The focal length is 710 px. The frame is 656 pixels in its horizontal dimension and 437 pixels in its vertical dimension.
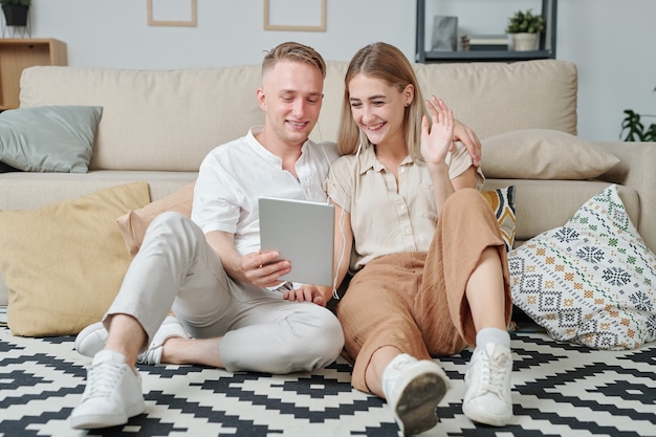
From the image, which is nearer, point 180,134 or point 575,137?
point 575,137

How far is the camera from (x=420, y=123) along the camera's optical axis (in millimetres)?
1800

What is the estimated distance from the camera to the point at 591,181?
88.7 inches

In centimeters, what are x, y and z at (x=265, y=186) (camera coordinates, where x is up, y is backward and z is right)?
(8, -175, -15)

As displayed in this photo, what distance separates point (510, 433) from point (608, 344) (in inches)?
28.5

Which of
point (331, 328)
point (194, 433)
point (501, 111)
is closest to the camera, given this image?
point (194, 433)

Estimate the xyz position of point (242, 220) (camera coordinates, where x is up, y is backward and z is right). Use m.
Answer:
(-0.01, -1.75, -0.21)

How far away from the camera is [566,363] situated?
68.2 inches

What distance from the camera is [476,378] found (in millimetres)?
1312

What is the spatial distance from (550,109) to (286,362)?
164 cm

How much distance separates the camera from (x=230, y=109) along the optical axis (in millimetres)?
2744

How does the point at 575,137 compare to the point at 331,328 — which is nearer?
the point at 331,328

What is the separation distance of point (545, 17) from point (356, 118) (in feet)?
8.37

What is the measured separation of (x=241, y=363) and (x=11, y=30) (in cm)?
319

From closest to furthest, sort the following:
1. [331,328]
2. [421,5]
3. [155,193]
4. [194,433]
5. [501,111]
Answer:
[194,433] → [331,328] → [155,193] → [501,111] → [421,5]

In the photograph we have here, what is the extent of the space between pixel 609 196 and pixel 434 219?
65 cm

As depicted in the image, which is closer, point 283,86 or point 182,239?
point 182,239

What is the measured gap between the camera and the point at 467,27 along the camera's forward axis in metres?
4.05

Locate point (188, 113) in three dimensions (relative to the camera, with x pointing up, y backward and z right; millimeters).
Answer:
(406, -2748, -542)

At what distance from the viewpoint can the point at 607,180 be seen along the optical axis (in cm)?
235

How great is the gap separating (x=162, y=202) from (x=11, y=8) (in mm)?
2384

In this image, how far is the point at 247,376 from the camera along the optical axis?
5.21ft

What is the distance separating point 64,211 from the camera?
6.81 ft
